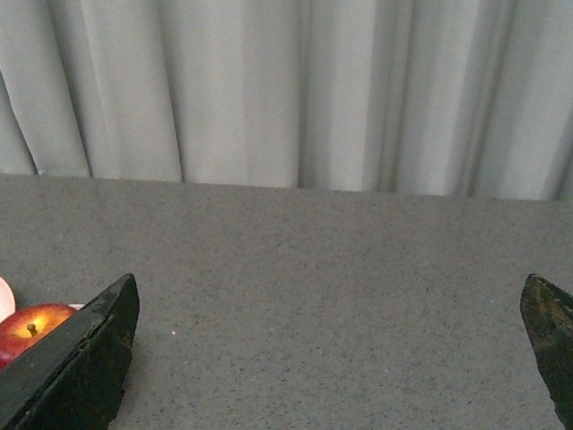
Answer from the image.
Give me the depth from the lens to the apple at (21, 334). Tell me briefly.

It's about 34.4 cm away.

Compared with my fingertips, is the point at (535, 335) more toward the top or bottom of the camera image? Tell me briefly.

The point at (535, 335) is closer to the bottom edge than the fingertips.

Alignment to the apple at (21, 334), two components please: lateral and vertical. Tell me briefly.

Shift 20.2 cm to the left and 20.1 cm down.

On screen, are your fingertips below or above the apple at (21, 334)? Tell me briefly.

The fingertips appear above the apple at (21, 334) in the camera image.

